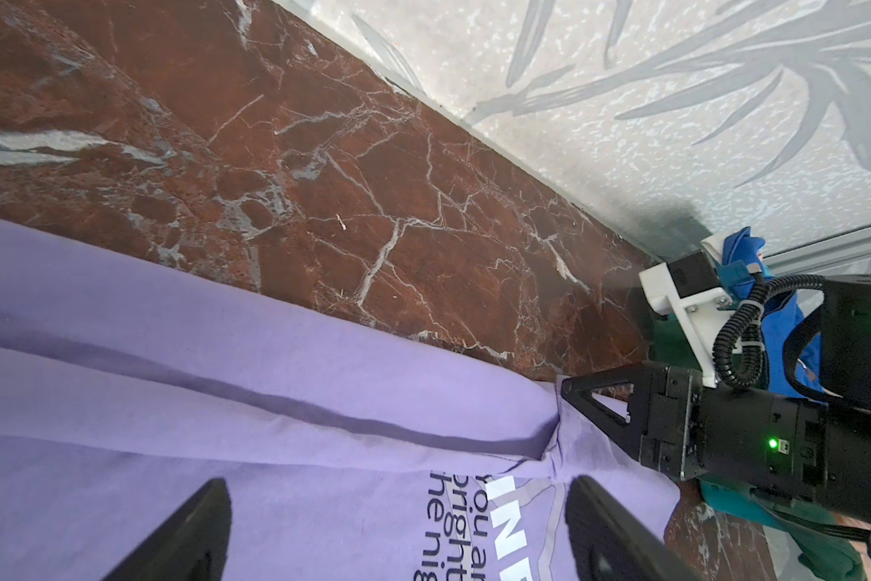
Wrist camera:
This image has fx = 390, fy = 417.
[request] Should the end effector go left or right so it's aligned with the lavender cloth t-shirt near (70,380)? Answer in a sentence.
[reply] Measured against the claw, the lavender cloth t-shirt lies left.
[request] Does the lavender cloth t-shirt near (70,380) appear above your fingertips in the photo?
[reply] Yes.
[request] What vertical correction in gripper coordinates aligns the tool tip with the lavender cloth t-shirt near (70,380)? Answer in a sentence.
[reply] The gripper's vertical error to the lavender cloth t-shirt near (70,380), expressed in its own frame, is 24 millimeters down.
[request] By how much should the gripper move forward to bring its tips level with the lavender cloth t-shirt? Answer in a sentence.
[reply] The axial distance from the jaws to the lavender cloth t-shirt is 72 millimeters.
